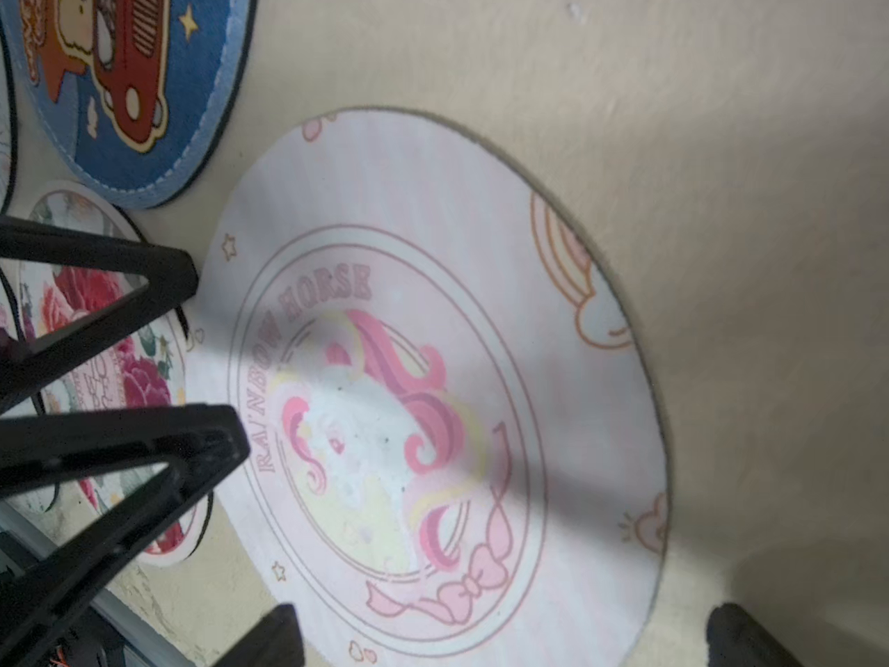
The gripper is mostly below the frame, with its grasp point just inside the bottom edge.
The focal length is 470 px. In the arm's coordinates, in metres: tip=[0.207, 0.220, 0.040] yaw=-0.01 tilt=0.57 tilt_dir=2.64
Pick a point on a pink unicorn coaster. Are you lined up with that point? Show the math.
Pink unicorn coaster: pixel (438, 421)
Going straight down, the gripper lands at: (565, 562)
Error right in the image ≈ -0.038 m
Error up in the image ≈ 0.029 m
Image right, in the arm's axes = (cos(yaw), sin(yaw)) = (cos(-0.01), sin(-0.01)) = (1.000, -0.010)
Image up, in the arm's axes = (-sin(yaw), cos(yaw)) = (0.010, 1.000)
Move = error right × image right + error up × image up = -0.038 × (1.000, -0.010) + 0.029 × (0.010, 1.000) = (-0.038, 0.029) m
Goal = tip + move = (0.207, 0.220) + (-0.038, 0.029) = (0.169, 0.249) m
Distance to move = √((-0.038)² + 0.029²) = 0.048 m
Lined up (within 0.02 m)? 0.048 ≥ 0.02, so no
